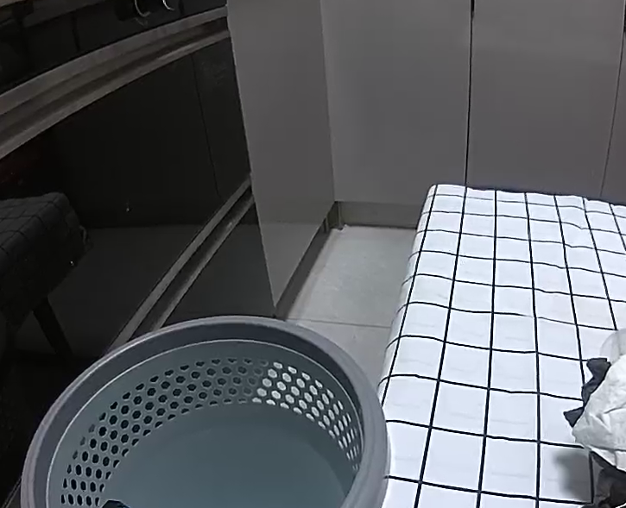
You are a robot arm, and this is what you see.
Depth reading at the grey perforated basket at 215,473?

It's roughly 49.8 centimetres from the lens.

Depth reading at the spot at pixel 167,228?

It's roughly 65.5 centimetres from the lens.

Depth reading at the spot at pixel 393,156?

It's roughly 133.3 centimetres from the lens.

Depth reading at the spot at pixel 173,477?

It's roughly 47.2 centimetres from the lens.

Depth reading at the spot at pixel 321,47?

It's roughly 121.1 centimetres from the lens.

